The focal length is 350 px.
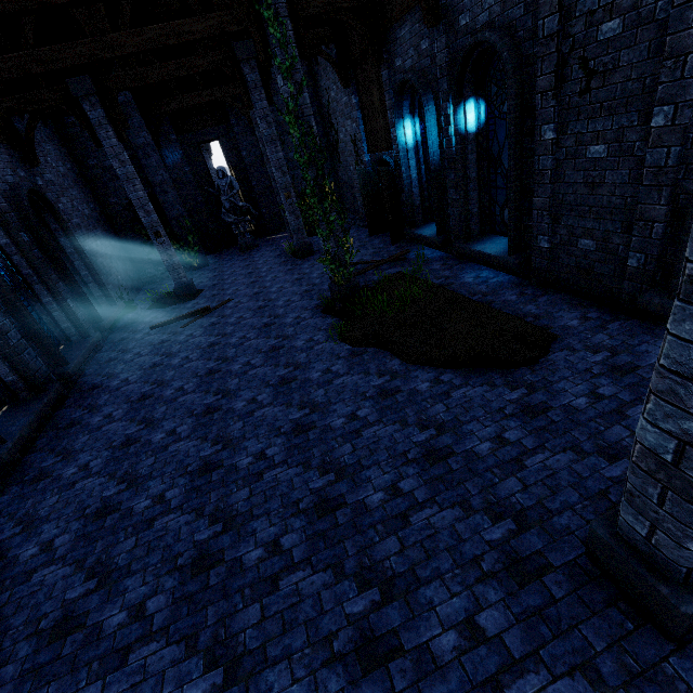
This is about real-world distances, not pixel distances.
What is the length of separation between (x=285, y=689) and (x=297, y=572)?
0.90 m

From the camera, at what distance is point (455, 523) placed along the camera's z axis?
3.64 meters

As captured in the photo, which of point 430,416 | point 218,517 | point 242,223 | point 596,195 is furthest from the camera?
point 242,223

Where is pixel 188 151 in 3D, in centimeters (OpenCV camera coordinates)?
(-821, -1019, 1806)

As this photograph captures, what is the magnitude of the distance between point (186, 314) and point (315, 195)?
6.11m

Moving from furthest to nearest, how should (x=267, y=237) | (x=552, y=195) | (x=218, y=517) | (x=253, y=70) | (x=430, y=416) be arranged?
(x=267, y=237)
(x=253, y=70)
(x=552, y=195)
(x=430, y=416)
(x=218, y=517)

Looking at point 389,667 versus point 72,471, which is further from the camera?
point 72,471

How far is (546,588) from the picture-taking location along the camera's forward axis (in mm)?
2984

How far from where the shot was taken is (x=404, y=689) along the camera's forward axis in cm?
266

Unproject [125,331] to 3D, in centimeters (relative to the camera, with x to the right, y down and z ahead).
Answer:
(-751, -50, 1176)

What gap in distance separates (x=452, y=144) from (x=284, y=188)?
22.5 ft

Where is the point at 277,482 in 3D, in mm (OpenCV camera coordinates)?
(-927, 1832, 4672)

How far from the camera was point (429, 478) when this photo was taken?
4176 millimetres

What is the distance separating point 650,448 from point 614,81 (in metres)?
5.51

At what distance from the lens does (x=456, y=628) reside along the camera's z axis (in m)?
2.90

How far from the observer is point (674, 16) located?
13.3 ft

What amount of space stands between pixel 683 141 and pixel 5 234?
523 inches

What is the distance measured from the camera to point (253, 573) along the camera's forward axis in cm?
370

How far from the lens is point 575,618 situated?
2.77m

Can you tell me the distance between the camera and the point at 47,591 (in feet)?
13.5

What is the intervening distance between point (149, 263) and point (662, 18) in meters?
18.6

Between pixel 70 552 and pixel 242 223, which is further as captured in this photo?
pixel 242 223
